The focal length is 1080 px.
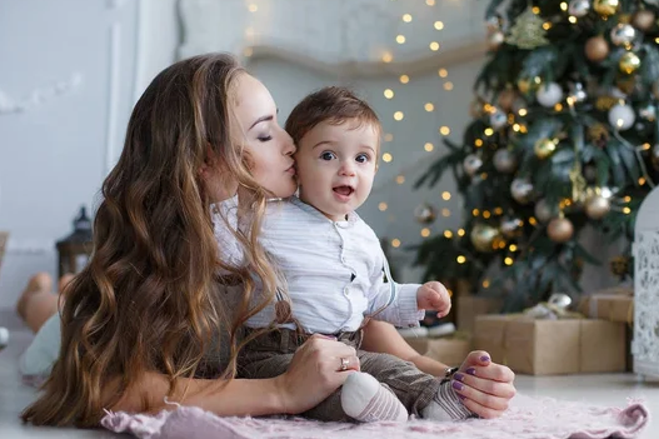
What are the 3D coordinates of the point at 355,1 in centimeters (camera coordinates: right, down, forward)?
(10, -81, 403)

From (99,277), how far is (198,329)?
6.7 inches

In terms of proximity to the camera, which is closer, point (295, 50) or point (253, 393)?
point (253, 393)

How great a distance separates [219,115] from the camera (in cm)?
162

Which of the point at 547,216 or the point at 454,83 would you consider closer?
the point at 547,216

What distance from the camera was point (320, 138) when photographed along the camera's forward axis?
168cm

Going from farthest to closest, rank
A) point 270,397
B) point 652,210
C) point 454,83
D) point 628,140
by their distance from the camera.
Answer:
point 454,83 > point 628,140 > point 652,210 > point 270,397

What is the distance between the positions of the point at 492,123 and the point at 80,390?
189cm

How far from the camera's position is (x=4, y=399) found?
2.07 metres

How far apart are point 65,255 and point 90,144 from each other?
0.56m

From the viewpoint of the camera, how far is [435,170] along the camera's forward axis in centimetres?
347

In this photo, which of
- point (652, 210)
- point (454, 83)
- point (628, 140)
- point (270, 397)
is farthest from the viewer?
point (454, 83)

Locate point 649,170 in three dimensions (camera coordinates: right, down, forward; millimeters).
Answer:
(915, -139, 3065)

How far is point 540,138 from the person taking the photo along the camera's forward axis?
2964 millimetres

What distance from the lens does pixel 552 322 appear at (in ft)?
8.99

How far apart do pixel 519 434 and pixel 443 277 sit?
1950mm

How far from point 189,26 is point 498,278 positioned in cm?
169

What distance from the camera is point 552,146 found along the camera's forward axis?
2.96 m

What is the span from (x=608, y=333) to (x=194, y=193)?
1.58 metres

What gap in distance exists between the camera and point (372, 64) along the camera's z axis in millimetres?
3976

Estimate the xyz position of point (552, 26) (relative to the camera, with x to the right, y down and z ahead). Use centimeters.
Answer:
(65, -57, 316)

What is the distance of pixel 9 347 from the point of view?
3.52 meters
